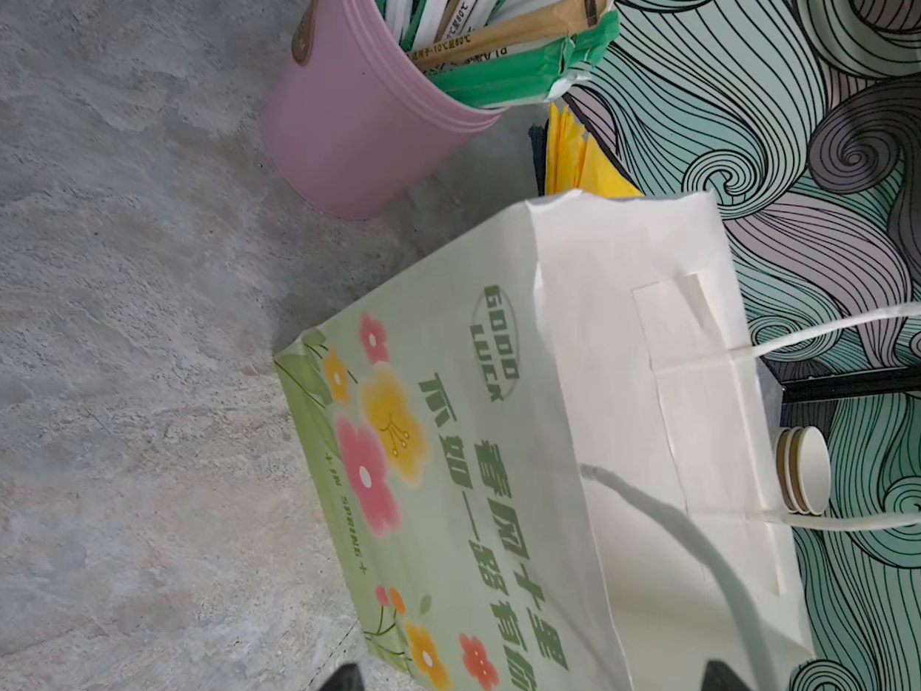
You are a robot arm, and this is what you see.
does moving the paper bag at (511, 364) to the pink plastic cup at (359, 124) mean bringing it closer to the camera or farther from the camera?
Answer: farther
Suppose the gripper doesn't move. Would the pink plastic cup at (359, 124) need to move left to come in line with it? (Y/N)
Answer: N
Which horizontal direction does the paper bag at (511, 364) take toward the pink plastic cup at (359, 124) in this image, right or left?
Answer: left
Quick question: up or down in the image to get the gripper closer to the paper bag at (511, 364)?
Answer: up
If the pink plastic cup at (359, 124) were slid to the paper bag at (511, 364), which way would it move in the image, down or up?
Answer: down
